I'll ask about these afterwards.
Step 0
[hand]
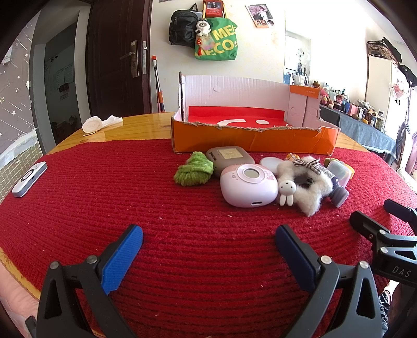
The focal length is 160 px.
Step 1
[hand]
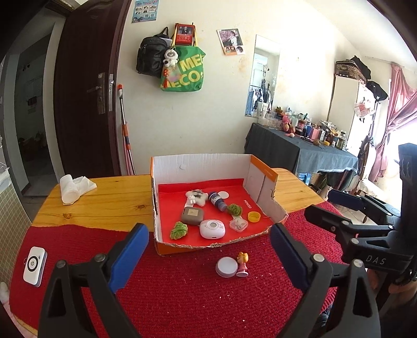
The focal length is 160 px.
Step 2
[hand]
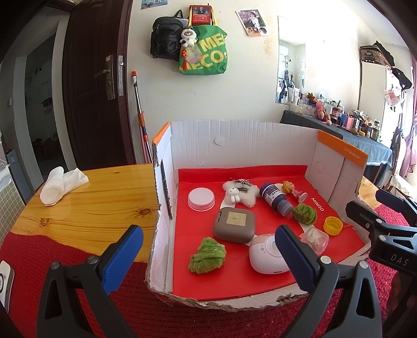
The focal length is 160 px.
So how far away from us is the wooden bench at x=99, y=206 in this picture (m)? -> 0.228 meters
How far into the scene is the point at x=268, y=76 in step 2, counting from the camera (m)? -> 1.023 meters
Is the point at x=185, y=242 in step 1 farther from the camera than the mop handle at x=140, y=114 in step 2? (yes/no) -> no
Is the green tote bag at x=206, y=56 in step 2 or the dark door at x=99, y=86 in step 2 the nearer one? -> the dark door
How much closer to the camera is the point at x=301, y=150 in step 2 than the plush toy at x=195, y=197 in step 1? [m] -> 0.148 meters
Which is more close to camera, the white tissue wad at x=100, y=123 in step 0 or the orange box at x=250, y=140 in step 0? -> the orange box
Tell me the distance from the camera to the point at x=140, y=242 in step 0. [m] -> 0.100 meters
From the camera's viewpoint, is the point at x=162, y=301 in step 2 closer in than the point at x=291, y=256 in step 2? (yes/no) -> no
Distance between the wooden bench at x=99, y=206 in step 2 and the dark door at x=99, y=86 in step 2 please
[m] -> 0.820 meters
